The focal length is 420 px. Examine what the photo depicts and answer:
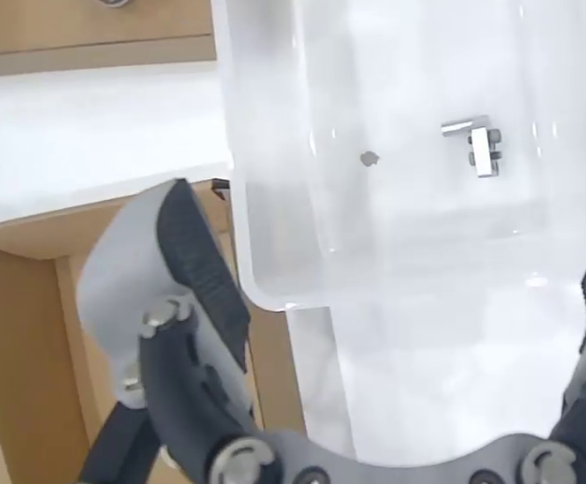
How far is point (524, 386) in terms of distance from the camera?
280 mm

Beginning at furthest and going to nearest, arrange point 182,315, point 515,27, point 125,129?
1. point 125,129
2. point 515,27
3. point 182,315

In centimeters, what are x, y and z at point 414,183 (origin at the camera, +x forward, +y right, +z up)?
(29.1, 8.6, 4.1)

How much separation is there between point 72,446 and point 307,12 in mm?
405

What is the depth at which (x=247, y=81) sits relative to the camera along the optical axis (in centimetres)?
26.1

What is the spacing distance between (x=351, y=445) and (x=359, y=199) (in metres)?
0.184

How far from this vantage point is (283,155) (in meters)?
0.300

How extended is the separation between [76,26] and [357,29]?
238mm

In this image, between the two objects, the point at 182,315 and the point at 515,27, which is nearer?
the point at 182,315

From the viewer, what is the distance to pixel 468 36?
267 mm

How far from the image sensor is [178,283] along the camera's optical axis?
97mm

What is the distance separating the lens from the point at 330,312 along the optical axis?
12.65 inches

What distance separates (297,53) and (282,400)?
256 mm

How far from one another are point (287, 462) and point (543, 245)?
249 mm

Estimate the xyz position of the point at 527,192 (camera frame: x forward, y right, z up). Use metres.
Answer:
(0.265, 0.160, 0.033)

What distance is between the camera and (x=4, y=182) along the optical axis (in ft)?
1.350

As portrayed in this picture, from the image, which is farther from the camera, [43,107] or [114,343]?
[43,107]

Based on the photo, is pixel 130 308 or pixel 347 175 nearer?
pixel 130 308

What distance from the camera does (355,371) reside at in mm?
319

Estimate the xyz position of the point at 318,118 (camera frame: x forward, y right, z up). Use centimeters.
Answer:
(31.0, 1.8, 9.2)

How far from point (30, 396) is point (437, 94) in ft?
1.295

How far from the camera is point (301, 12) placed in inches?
12.09

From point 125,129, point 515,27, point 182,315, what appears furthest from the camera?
point 125,129
